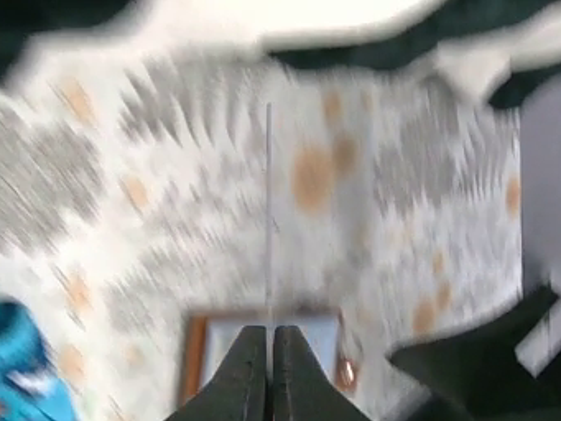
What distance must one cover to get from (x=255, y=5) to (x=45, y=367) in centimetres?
18.0

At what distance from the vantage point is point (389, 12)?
305mm

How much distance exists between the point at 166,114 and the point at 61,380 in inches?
6.02

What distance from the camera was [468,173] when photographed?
0.69 metres

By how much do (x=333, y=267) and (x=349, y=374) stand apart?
0.09 meters

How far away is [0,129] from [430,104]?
395mm

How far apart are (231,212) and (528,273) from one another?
0.57 meters

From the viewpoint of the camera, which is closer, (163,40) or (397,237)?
(163,40)

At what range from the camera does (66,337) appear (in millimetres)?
353

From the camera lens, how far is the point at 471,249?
2.318 ft

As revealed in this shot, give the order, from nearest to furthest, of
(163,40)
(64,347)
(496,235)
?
1. (163,40)
2. (64,347)
3. (496,235)

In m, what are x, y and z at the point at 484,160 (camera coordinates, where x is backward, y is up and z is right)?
(-0.709, 0.050, 0.204)

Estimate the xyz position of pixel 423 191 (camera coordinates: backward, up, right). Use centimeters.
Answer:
(-62.0, 1.6, 12.5)

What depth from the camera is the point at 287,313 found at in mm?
487

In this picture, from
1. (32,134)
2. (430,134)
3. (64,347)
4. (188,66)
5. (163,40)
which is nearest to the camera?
(163,40)

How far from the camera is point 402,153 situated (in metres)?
0.59

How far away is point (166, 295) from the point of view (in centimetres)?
40.3

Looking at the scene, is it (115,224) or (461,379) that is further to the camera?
(461,379)

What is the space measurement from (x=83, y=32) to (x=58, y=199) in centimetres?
13.8

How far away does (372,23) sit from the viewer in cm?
30.9

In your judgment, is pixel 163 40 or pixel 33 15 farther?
pixel 163 40

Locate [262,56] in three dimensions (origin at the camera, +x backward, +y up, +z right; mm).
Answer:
(-447, 96, -11)

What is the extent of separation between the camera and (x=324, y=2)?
0.27m
